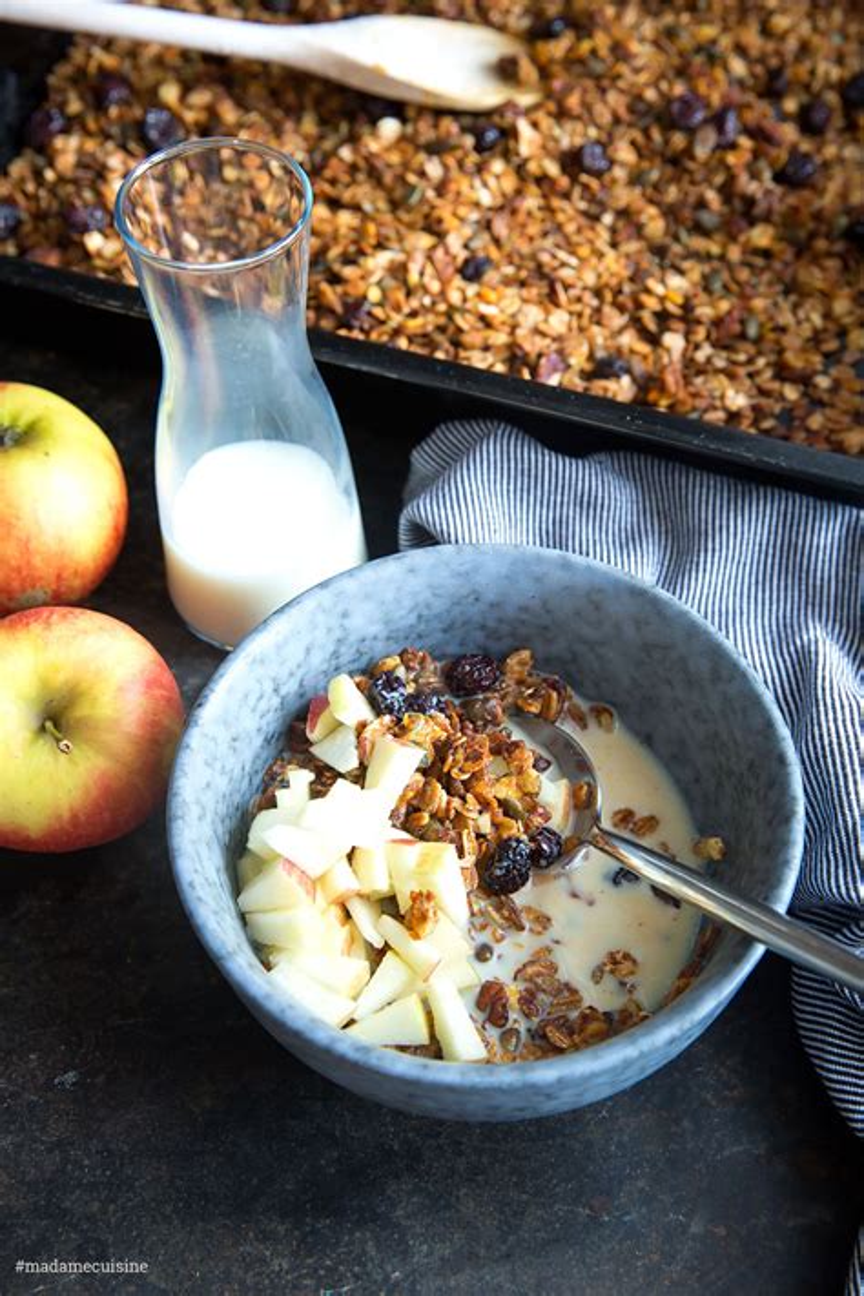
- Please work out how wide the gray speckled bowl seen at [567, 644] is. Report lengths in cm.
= 15.4
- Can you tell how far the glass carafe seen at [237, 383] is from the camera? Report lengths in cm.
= 61.3
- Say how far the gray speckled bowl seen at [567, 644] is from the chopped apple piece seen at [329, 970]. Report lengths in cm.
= 11.5
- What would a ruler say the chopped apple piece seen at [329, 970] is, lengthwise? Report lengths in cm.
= 2.2
